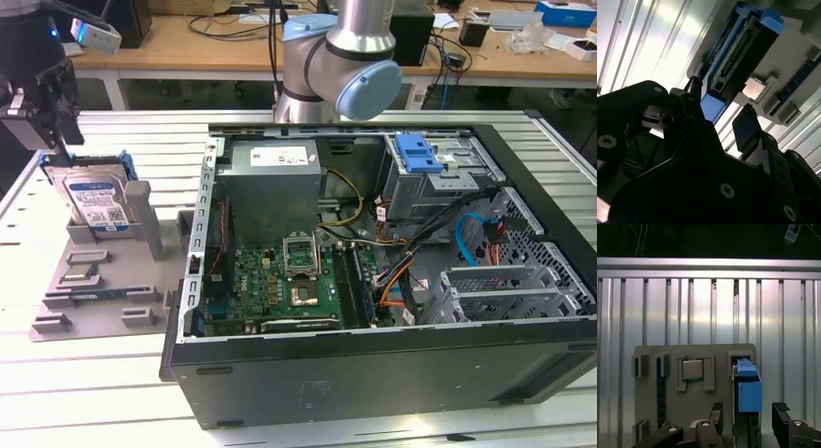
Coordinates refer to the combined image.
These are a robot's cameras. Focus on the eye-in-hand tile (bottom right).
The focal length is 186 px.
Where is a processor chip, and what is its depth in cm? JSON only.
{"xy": [691, 369], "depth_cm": 30.5}
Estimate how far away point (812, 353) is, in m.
0.329
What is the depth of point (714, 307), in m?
0.330
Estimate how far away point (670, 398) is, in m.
0.312
